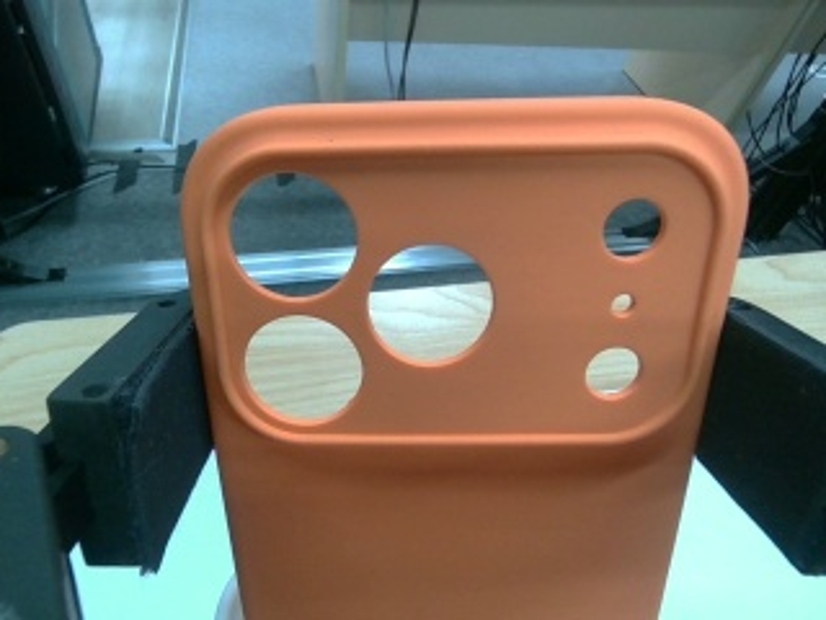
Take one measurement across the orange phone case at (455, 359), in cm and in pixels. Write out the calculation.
Physical size ≈ 7.0 cm
Endpoints: (204, 364), (710, 355)
Size in the image = √((710 - 204)² + (364 - 355)²) = 506 px
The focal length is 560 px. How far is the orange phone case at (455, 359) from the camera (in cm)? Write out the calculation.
Distance = focal length · physical size / size in the image = 560 · 7.0 / 506 = 7.7 cm
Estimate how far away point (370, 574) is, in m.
0.088
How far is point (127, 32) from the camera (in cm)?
195.8
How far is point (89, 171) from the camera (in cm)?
142.0
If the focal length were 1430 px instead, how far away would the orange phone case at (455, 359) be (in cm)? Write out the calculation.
Distance = focal length · physical size / size in the image = 1430 · 7.0 / 506 = 19.8 cm
